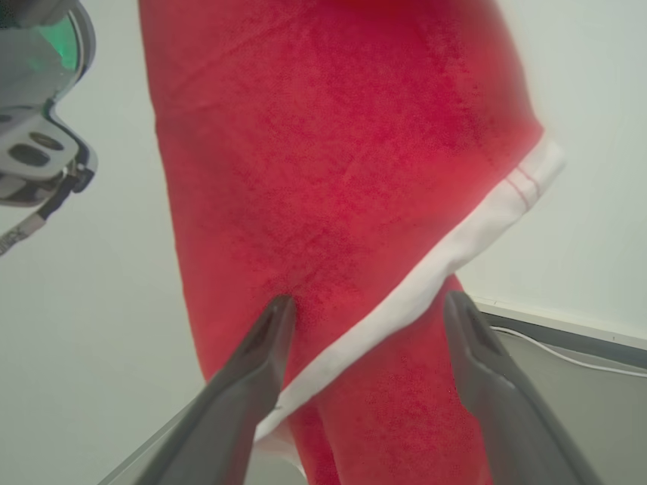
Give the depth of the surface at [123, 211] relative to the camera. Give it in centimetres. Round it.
64 cm
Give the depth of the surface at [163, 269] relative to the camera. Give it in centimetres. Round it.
70 cm
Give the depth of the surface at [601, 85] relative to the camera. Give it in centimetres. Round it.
43 cm
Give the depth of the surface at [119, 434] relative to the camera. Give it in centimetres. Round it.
67 cm
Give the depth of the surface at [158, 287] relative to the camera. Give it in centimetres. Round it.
70 cm
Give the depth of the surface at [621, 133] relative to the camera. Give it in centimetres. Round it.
43 cm
